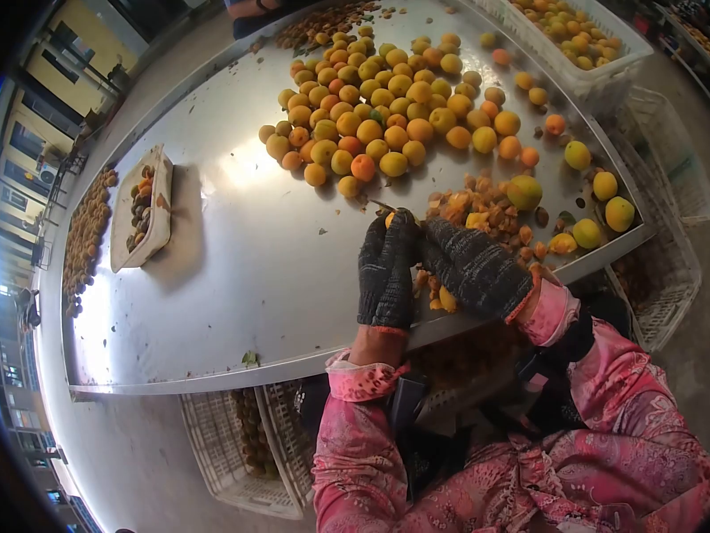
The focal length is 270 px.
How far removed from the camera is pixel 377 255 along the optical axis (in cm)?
28.4

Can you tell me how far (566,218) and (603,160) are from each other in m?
0.14

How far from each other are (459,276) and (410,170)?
25.9cm

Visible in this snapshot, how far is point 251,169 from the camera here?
5818 millimetres

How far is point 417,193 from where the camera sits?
1.439ft

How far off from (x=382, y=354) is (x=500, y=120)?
40.0 centimetres

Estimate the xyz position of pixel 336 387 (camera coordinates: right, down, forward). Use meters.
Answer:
(-0.022, 0.131, 0.275)

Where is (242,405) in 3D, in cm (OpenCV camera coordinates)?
(-39.3, 47.2, 78.9)

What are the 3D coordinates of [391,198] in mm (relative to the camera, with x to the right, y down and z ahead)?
(61, -114, 447)

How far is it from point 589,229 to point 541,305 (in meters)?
0.20

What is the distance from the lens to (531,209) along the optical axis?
33.7cm

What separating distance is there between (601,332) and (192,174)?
83.9 cm

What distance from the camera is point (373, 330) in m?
0.27

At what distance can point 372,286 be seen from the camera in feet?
0.87

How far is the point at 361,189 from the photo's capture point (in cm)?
42.4

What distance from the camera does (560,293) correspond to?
0.21m

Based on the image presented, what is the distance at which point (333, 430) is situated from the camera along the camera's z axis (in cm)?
26.6

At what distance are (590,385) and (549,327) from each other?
102 mm
